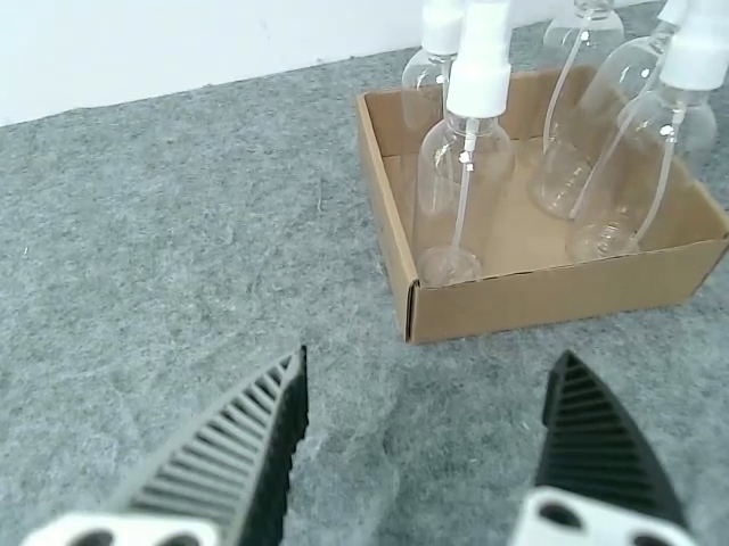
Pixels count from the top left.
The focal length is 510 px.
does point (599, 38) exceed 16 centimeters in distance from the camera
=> yes
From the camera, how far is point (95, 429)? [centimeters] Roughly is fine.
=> 23 centimeters
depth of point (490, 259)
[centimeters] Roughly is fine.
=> 29 centimeters
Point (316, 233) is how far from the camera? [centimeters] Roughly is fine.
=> 29 centimeters
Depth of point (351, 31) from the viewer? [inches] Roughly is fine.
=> 17 inches
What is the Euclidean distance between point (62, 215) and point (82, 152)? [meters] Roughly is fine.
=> 0.06 meters
